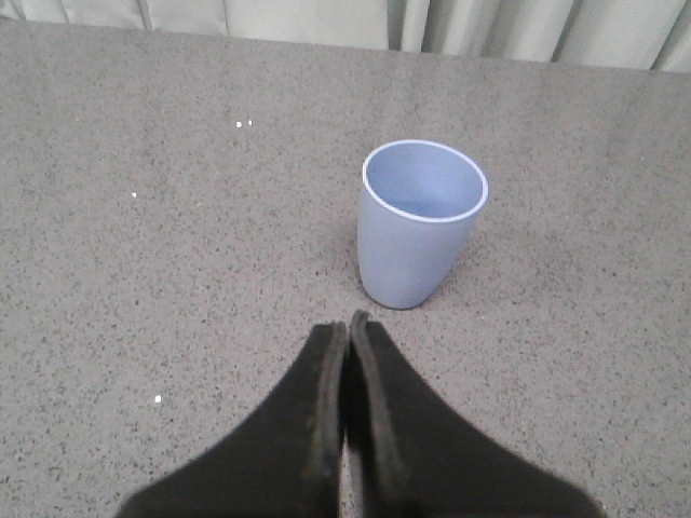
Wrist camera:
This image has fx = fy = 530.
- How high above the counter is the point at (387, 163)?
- 9.1 cm.
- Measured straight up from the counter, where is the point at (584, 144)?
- 0.0 cm.
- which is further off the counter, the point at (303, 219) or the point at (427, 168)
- The point at (427, 168).
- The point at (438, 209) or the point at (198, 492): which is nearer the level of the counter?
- The point at (438, 209).
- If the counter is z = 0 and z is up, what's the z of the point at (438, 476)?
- 24.5 cm.
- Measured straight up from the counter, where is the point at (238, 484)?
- 24.4 cm.
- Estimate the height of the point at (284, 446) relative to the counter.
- 23.9 cm.
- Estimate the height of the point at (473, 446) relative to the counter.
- 24.1 cm.
